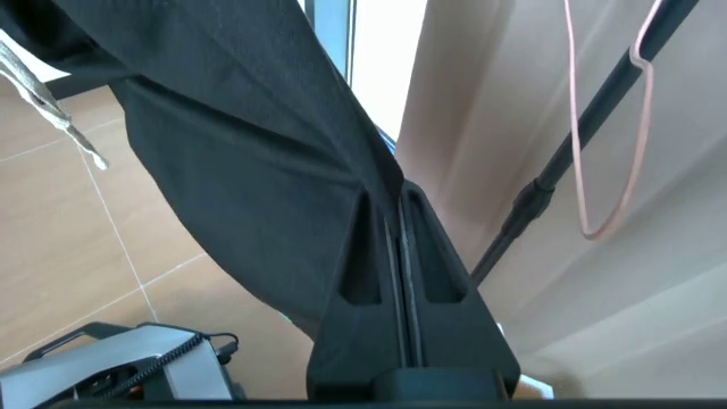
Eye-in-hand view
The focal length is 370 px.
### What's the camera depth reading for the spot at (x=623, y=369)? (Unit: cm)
I'd estimate 76.5 cm.

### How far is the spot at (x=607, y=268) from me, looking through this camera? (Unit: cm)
The depth is 69.3 cm.

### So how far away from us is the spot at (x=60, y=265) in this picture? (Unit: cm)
117.4 cm from the camera.

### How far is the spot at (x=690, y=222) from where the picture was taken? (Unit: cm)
52.2 cm.

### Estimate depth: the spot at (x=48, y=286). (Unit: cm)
Its depth is about 112.8 cm.

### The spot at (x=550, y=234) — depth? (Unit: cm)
It's 75.2 cm away.

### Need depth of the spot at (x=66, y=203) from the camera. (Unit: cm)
Somewhere near 131.2 cm.

